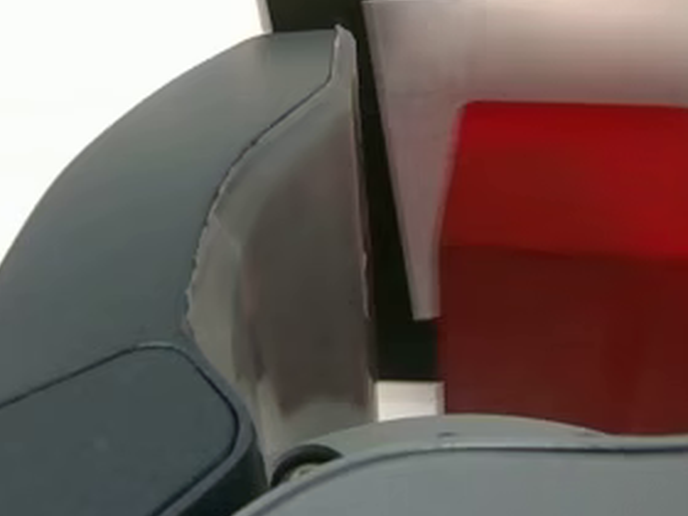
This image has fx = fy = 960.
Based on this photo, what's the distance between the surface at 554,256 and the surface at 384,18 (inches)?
~2 inches
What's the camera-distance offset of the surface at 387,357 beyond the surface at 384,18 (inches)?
~2 inches
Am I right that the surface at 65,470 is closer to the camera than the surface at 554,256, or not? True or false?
true
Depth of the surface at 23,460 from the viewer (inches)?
~3 inches
